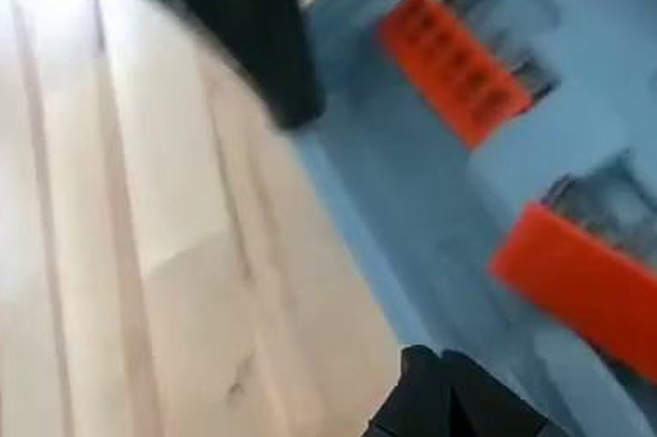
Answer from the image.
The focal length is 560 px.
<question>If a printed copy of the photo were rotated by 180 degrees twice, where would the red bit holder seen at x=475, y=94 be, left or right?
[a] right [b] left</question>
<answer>a</answer>
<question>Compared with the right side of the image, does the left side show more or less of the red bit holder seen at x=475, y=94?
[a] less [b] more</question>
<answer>a</answer>
